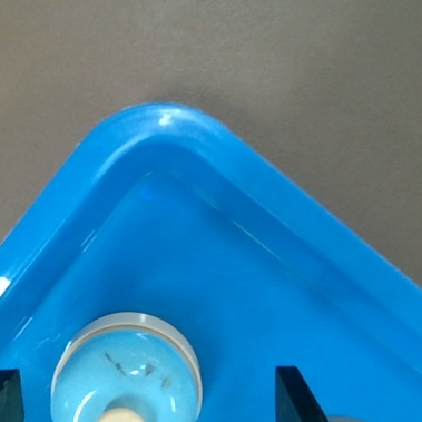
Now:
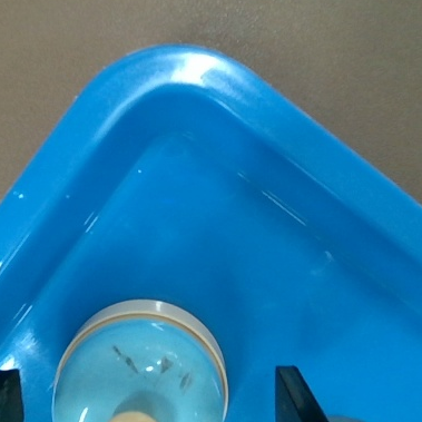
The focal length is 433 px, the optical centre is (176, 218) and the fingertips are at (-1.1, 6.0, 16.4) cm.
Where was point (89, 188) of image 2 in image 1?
[86, 218]
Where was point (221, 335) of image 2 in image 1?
[196, 343]
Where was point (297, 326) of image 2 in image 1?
[261, 335]
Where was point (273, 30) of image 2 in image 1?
[245, 84]
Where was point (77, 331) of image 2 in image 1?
[72, 339]
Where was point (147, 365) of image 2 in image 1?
[133, 369]
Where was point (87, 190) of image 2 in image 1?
[84, 220]
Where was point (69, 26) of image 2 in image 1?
[71, 74]
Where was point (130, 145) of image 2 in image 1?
[122, 181]
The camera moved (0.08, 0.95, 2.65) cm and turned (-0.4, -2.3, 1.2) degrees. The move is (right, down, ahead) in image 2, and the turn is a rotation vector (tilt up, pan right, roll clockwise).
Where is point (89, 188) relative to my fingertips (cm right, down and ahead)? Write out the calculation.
Match in image 1: (86, 218)
Lens distortion: small
Corrected for the turn = (86, 218) rotated by (0.4, 2.3, -1.2) degrees = (104, 217)
Disparity in y = 217 - 188 = 29 px
Pixels from centre = 217 - 218 = -1 px
Depth = (focal length · move down - pixels from centre · move ahead) / disparity = (433 · 0.95 - (-1) · 2.65) / 29 = (411.35 - (-2.65)) / 29 = 414 / 29 = 14.3 cm
Right of the camera = (x - centre x) · depth / focal length = (89 - 176) · 14.3 / 433 = -2.9 cm
Down from the camera = (y - centre y) · depth / focal length = (188 - 218) · 14.3 / 433 = -1.0 cm
Offset = (right, down, depth) - fingertips = (-2.9, -1.0, 14.3) - (-1.1, 6.0, 16.4) = (-1.8, -7.0, -2.1) cm
Is that point where the fingertips would close? no
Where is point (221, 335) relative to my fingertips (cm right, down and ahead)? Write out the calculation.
Match in image 1: (196, 343)
Lens distortion: small
Corrected for the turn = (196, 343) rotated by (0.4, 2.3, -1.2) degrees = (216, 339)
Disparity in x = 216 - 221 = -5 px, too small to triangulate
Estimated depth ≈ 16.9 cm
Right of the camera = (x - centre x) · depth / focal length = (221 - 176) · 16.9 / 433 = 1.8 cm
Down from the camera = (y - centre y) · depth / focal length = (335 - 218) · 16.9 / 433 = 4.6 cm
Offset = (right, down, depth) - fingertips = (1.8, 4.6, 16.9) - (-1.1, 6.0, 16.4) = (2.9, -1.4, 0.5) cm
Is that point where the fingertips would close? maybe
